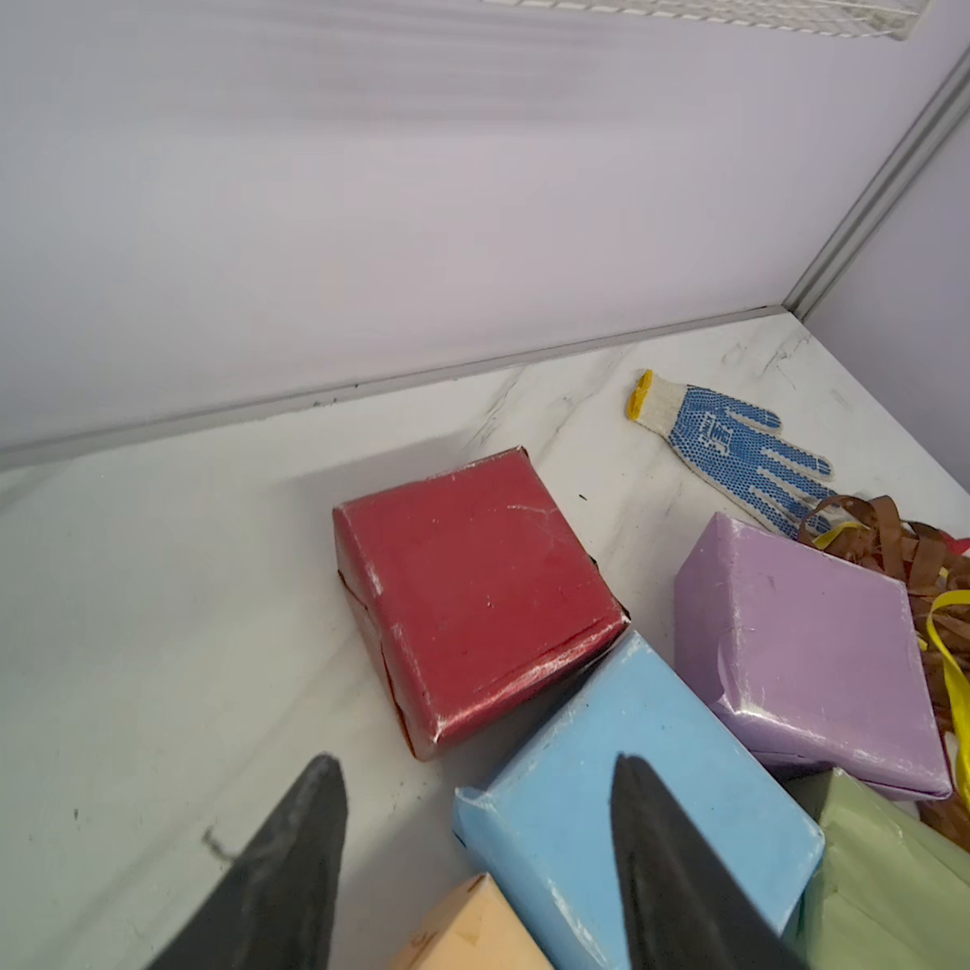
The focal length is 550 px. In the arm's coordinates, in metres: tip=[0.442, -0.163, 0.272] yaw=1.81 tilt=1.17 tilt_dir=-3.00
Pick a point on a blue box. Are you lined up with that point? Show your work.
Blue box: at (534, 830)
Spot straight below the gripper: (387, 902)
Offset right in the picture: about 0.058 m
Offset up in the picture: about 0.021 m
Picture right, in the arm's axes = (cos(yaw), sin(yaw)) = (cos(1.81), sin(1.81)) = (-0.237, 0.972)
Picture up, in the arm's axes = (-sin(yaw), cos(yaw)) = (-0.972, -0.237)
Move = offset right * picture right + offset up * picture up = 0.058 * (-0.237, 0.972) + 0.021 * (-0.972, -0.237) = (-0.034, 0.051) m
New position = tip + move = (0.442, -0.163) + (-0.034, 0.051) = (0.408, -0.112) m
Length of the move = sqrt((-0.034)^2 + 0.051^2) = 0.061 m
Lined up (within 0.02 m)? 0.061 >= 0.02, so no
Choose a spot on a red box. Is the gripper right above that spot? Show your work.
Red box: at (480, 597)
Spot straight below the gripper: (387, 902)
Offset right in the picture: about 0.032 m
Offset up in the picture: about 0.126 m
Picture right, in the arm's axes = (cos(yaw), sin(yaw)) = (cos(1.81), sin(1.81)) = (-0.237, 0.972)
Picture up, in the arm's axes = (-sin(yaw), cos(yaw)) = (-0.972, -0.237)
Move = offset right * picture right + offset up * picture up = 0.032 * (-0.237, 0.972) + 0.126 * (-0.972, -0.237) = (-0.130, 0.001) m
New position = tip + move = (0.442, -0.163) + (-0.130, 0.001) = (0.312, -0.162) m
Length of the move = sqrt((-0.130)^2 + 0.001^2) = 0.130 m
Lined up (within 0.02 m)? 0.130 >= 0.02, so no
